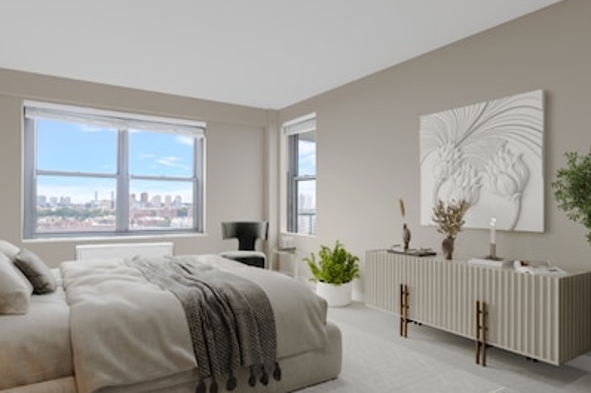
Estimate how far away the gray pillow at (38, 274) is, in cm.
266.0
